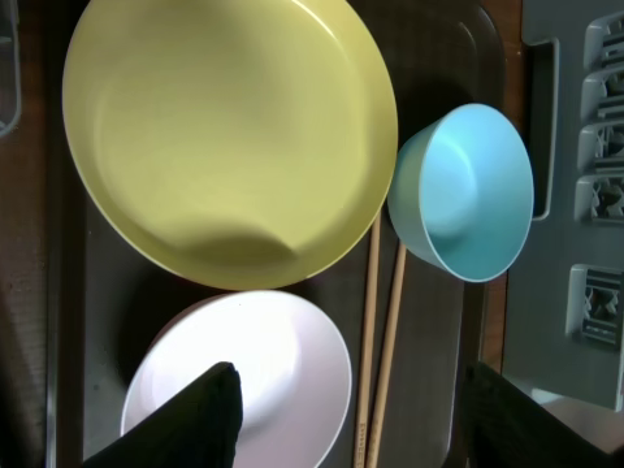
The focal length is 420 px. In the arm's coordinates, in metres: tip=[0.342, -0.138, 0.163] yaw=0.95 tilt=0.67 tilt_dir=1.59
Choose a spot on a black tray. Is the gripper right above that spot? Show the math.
Black tray: pixel (116, 298)
Going straight down, the gripper lands at: (190, 279)
Error right in the image ≈ -0.034 m
Error up in the image ≈ -0.011 m
Image right, in the arm's axes = (cos(yaw), sin(yaw)) = (cos(0.95), sin(0.95)) = (0.582, 0.813)
Image up, in the arm's axes = (-sin(yaw), cos(yaw)) = (-0.813, 0.582)
Move = error right * image right + error up * image up = -0.034 * (0.582, 0.813) + (-0.011) * (-0.813, 0.582) = (-0.011, -0.034) m
New position = tip + move = (0.342, -0.138) + (-0.011, -0.034) = (0.331, -0.172) m
Distance to move = sqrt((-0.011)^2 + (-0.034)^2) = 0.036 m
Lined up (within 0.02 m)? 0.036 >= 0.02, so no
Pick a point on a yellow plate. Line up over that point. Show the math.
Yellow plate: pixel (229, 102)
Going straight down, the gripper lands at: (190, 279)
Error right in the image ≈ 0.026 m
Error up in the image ≈ 0.097 m
Image right, in the arm's axes = (cos(yaw), sin(yaw)) = (cos(0.95), sin(0.95)) = (0.582, 0.813)
Image up, in the arm's axes = (-sin(yaw), cos(yaw)) = (-0.813, 0.582)
Move = error right * image right + error up * image up = 0.026 * (0.582, 0.813) + 0.097 * (-0.813, 0.582) = (-0.064, 0.078) m
New position = tip + move = (0.342, -0.138) + (-0.064, 0.078) = (0.278, -0.060) m
Distance to move = sqrt((-0.064)^2 + 0.078^2) = 0.101 m
Lined up before the move (within 0.02 m)? 0.101 >= 0.02, so no
